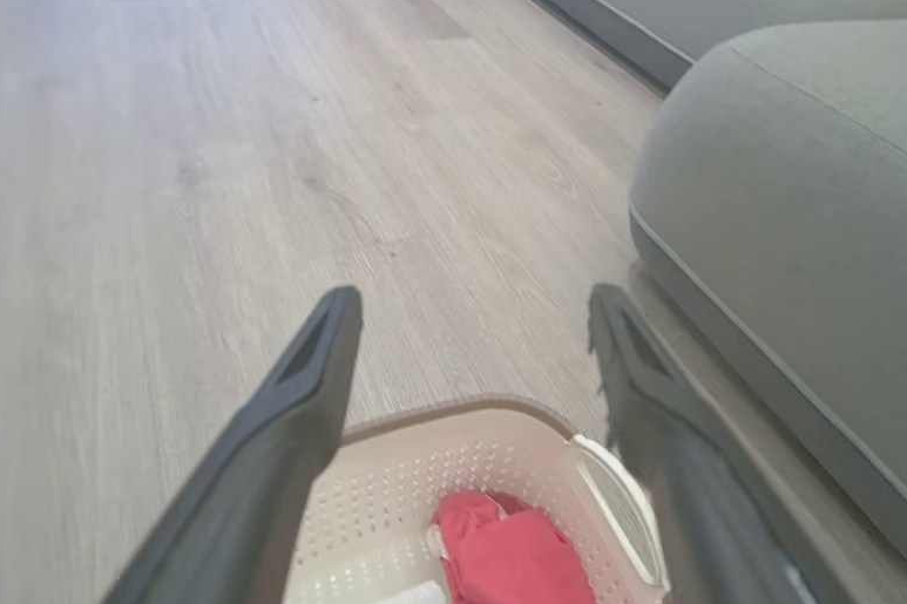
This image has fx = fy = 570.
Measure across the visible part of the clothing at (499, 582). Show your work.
Physical size: about 10.5 cm
Edges: (447, 582), (587, 582)
Apparent size = 587 - 447 = 140 px
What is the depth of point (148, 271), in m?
0.685
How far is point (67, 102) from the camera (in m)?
0.915
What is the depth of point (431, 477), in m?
0.471
